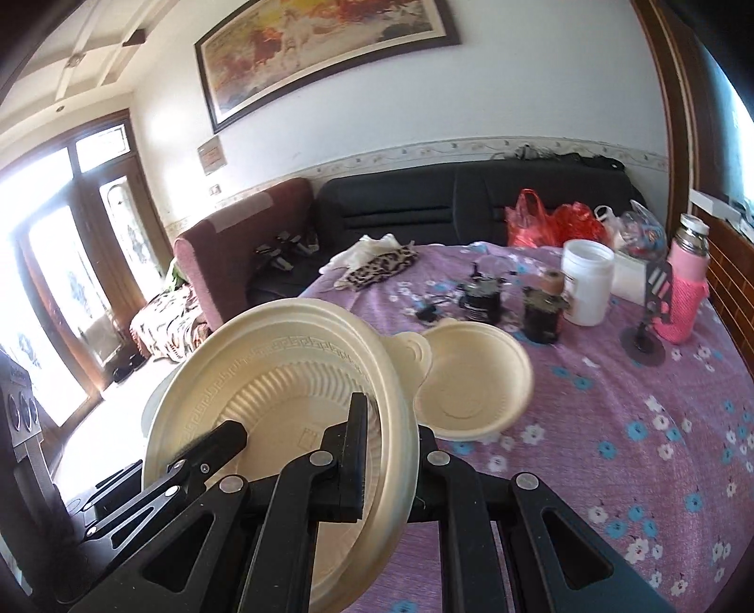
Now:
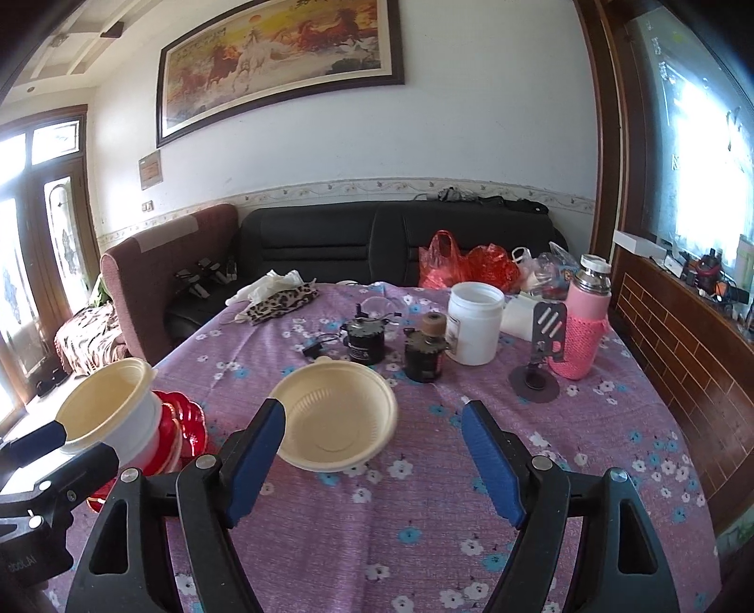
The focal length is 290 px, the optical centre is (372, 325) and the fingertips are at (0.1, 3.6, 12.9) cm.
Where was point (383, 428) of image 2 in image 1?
[519, 391]
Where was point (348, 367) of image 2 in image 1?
[474, 328]
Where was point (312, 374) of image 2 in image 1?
[438, 336]
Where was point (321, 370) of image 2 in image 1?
[447, 332]
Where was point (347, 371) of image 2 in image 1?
[474, 332]
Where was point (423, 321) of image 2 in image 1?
[544, 279]
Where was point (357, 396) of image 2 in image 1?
[487, 358]
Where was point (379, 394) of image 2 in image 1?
[511, 355]
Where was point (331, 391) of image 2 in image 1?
[458, 354]
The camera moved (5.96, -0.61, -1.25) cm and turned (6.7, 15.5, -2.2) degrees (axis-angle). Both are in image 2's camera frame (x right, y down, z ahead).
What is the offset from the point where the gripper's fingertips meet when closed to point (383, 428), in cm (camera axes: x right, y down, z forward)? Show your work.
Same point in image 1: (519, 391)
Lens distortion: too large to triangulate
Estimated depth: about 28.8 cm
Right of the camera: about 1.1 cm
Down from the camera: about 10.7 cm
From the fingertips = (right, down, depth) - fingertips = (1.1, 10.7, 28.8) - (0.1, 3.6, 12.9) = (1.0, 7.1, 15.9) cm
Between the fingers? no
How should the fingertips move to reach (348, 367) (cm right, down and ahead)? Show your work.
Same point in image 1: (474, 328)
Lens distortion: too large to triangulate
Estimated depth: about 35.5 cm
Right of the camera = (x - centre x) * depth / focal length = (348 - 372) * 35.5 / 290 = -2.9 cm
Down from the camera = (y - centre y) * depth / focal length = (367 - 325) * 35.5 / 290 = 5.1 cm
From the fingertips = (right, down, depth) - fingertips = (-2.9, 5.1, 35.5) - (0.1, 3.6, 12.9) = (-3.0, 1.5, 22.6) cm
Between the fingers? no
